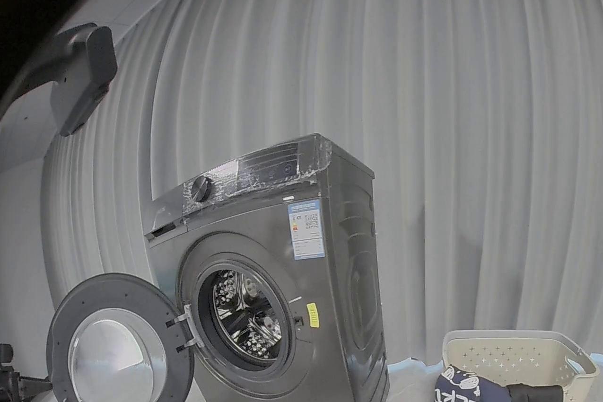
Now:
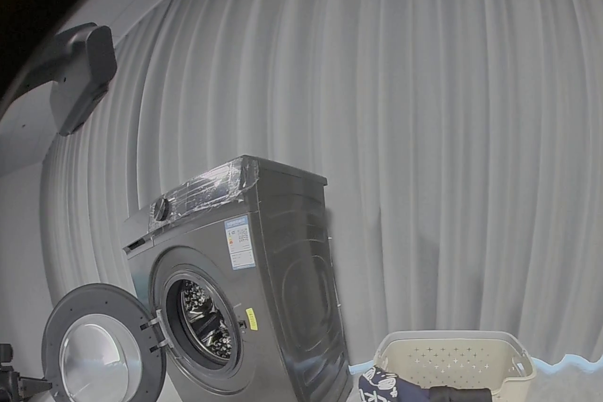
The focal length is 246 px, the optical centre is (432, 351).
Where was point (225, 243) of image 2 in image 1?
[287, 229]
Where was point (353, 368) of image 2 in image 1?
[391, 369]
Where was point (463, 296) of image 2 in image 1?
[501, 297]
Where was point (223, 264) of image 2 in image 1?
[282, 252]
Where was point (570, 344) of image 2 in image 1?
[596, 343]
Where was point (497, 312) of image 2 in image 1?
[531, 312]
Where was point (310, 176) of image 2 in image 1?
[363, 167]
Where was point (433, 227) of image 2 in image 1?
[475, 227]
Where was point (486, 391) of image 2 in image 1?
[558, 388]
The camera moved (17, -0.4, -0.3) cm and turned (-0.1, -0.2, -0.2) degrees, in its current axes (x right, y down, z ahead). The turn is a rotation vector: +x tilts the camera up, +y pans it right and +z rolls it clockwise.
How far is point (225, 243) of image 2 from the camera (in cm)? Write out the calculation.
Same point in image 1: (287, 229)
Lens distortion: too large to triangulate
Depth ≈ 40.6 cm
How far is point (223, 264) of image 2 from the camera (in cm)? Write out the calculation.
Same point in image 1: (282, 252)
Lens distortion: too large to triangulate
Depth ≈ 43.0 cm
